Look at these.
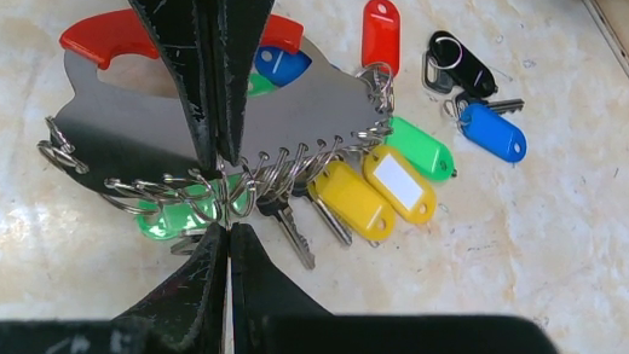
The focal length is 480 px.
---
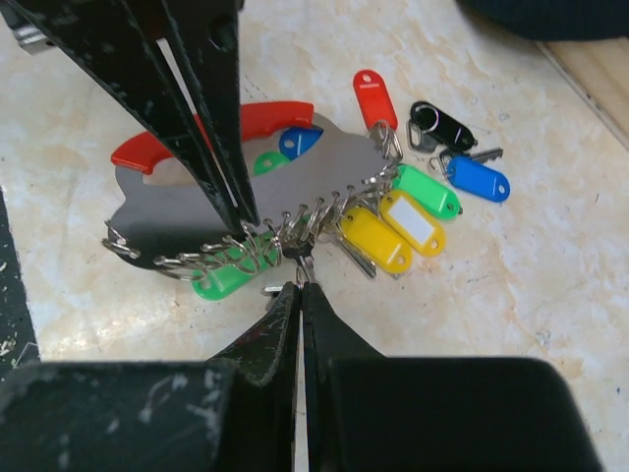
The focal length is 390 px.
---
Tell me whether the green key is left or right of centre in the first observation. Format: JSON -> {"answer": "right"}
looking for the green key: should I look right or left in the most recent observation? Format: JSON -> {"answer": "right"}
